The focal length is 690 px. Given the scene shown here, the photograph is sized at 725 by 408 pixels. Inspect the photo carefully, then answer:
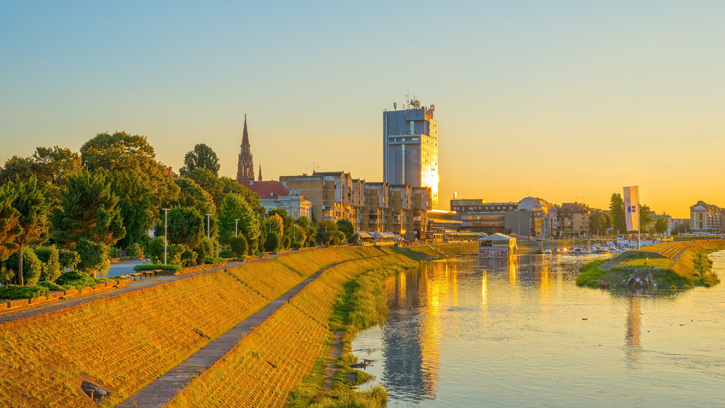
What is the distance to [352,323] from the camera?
59.1 meters

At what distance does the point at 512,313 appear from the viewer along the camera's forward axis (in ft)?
228

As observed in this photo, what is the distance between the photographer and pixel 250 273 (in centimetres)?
6781

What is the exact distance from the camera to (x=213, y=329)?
4119 centimetres

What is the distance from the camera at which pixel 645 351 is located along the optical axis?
49219mm

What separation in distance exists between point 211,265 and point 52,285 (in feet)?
95.9

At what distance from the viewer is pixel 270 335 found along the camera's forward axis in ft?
141

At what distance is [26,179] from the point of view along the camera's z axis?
2953 inches

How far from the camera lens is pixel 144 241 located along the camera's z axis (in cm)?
7725

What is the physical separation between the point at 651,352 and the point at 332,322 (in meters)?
25.3

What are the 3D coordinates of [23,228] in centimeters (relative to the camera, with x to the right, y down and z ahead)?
(-2064, 148, 4175)

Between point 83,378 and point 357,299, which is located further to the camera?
point 357,299

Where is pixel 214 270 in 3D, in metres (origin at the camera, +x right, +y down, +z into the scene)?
(-13.51, 6.04, 62.62)

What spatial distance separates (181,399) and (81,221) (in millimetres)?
36120

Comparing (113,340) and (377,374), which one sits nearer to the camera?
(113,340)

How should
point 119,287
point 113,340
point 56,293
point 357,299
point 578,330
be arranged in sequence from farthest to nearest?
point 357,299, point 578,330, point 119,287, point 56,293, point 113,340

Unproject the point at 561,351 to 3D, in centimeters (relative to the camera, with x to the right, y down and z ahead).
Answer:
(1440, 1064, 4959)

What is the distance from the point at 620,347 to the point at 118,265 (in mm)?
50112

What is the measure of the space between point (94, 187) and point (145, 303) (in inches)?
877

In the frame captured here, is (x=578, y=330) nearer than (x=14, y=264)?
No

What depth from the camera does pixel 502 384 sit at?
132ft

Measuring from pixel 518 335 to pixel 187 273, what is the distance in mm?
28221

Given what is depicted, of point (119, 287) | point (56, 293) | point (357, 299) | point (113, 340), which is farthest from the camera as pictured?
point (357, 299)
